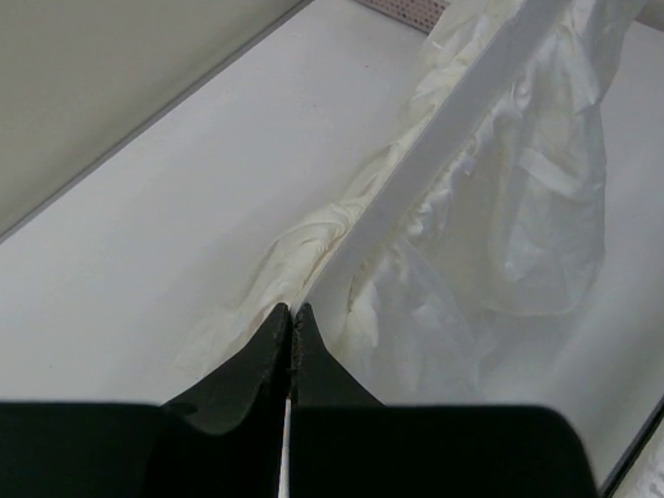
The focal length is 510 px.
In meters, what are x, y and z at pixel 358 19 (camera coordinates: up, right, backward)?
(0.359, 0.041, -0.796)

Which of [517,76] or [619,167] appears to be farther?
[619,167]

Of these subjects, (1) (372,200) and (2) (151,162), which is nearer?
(1) (372,200)

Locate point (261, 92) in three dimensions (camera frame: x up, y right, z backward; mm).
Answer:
(229, -103, -738)

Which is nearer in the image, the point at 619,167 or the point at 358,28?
the point at 619,167

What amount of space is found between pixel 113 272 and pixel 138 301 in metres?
0.057

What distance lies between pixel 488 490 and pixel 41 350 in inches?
25.61

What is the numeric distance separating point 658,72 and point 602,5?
56.6cm

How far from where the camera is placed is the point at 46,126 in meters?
0.620

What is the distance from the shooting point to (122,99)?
2.247 feet

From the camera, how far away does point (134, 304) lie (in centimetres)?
59.0

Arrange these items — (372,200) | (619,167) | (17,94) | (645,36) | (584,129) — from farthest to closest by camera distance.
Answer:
1. (645,36)
2. (619,167)
3. (17,94)
4. (584,129)
5. (372,200)

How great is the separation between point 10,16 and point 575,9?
0.544 m

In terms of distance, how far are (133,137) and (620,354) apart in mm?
671

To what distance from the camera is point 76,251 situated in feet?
2.072

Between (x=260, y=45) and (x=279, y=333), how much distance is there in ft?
2.479

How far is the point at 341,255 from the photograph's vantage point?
0.566ft

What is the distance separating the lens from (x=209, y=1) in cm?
69.8

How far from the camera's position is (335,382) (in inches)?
3.46

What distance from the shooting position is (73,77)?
0.609 metres

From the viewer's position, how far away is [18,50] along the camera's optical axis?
21.20 inches

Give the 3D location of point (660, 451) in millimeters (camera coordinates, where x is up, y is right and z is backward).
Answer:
(-186, 303, -471)

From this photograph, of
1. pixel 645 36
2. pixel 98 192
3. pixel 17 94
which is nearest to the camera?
pixel 17 94
